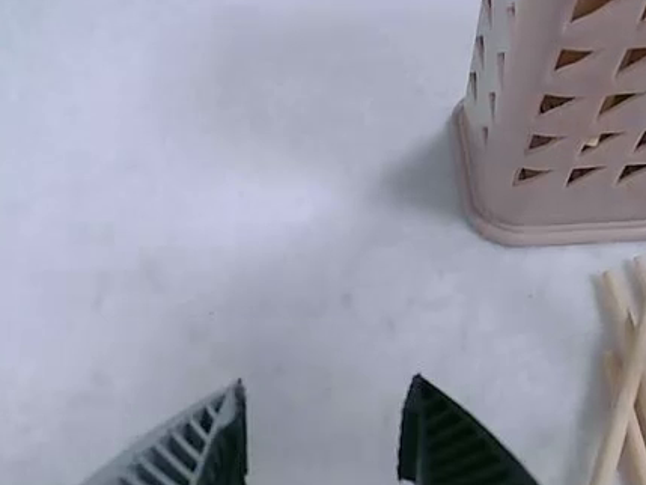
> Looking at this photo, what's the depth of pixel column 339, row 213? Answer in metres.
0.286 m.
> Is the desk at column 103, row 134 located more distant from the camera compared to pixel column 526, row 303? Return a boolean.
True
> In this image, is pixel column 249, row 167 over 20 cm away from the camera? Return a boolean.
True
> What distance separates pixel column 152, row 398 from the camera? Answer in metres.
0.242 m.
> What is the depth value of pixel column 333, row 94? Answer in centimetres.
32.4 cm.
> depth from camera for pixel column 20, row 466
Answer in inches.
9.0 in.
